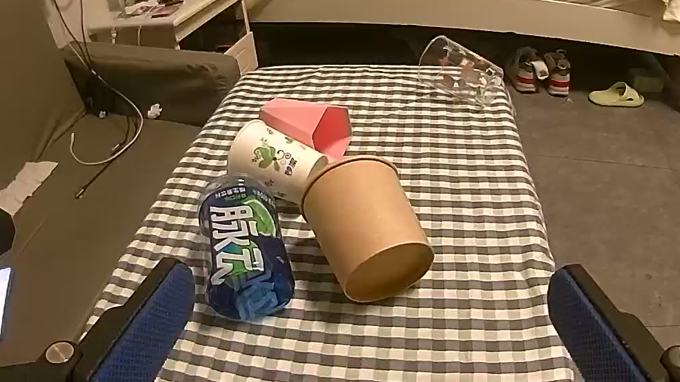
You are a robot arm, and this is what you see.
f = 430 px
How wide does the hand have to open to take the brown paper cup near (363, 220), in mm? Close to 72 millimeters.
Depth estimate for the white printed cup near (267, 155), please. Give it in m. 0.388 meters.
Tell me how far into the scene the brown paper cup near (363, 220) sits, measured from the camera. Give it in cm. Maybe 29.8 centimeters.
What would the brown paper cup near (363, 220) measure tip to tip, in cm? Estimated 11.4 centimeters.
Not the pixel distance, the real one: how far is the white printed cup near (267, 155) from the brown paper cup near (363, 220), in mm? Estimated: 135 millimeters.
